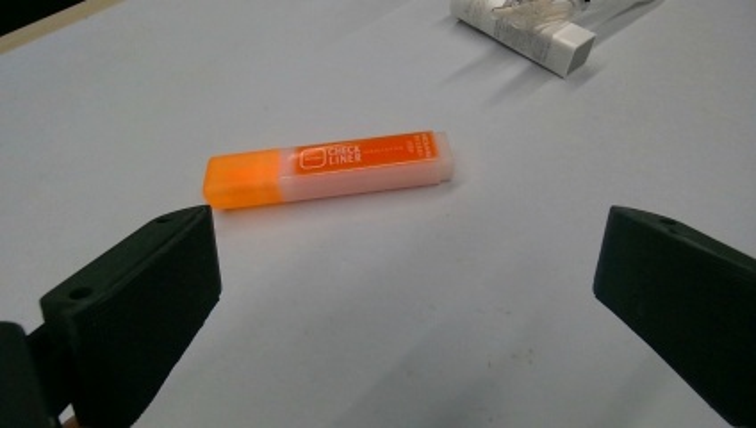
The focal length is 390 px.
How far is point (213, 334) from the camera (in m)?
0.159
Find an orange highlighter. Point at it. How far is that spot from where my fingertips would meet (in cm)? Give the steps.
Where the fingertips would meet: at (411, 239), depth ≈ 11.4 cm
Orange highlighter: at (277, 175), depth ≈ 18.0 cm
Forward = object depth − fingertip depth = 18.0 − 11.4 = 6.6 cm
Right of the fingertips ≈ -5.6 cm
Down from the fingertips ≈ -2.5 cm
Distance = √(forward² + right² + down²) = √(6.6² + (-5.6)² + (-2.5)²) = 9.0 cm
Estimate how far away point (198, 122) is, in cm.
23.6
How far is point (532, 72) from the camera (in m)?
0.224
